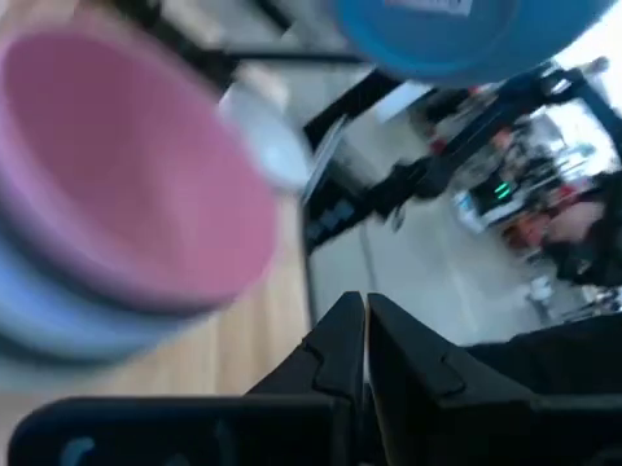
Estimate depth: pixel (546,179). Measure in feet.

The z-distance from the camera to pixel (546,179) is 15.1 ft.

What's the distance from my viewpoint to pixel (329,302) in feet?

From the lens, pixel (329,302) is about 7.2 ft away.

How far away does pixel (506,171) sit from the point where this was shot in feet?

The estimated depth of pixel (506,171) from the camera is 16.0 ft.

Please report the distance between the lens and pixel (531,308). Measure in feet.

From the lens, pixel (531,308) is about 16.7 ft away.

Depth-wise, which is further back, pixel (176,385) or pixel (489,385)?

Measured from the camera, the farther of pixel (176,385) and pixel (489,385) is pixel (176,385).

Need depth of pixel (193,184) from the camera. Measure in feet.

The z-distance from the camera to pixel (193,184) is 0.8 ft.

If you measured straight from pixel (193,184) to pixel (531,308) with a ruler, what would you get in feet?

A string stretched from pixel (193,184) to pixel (531,308) would measure 18.7 ft.

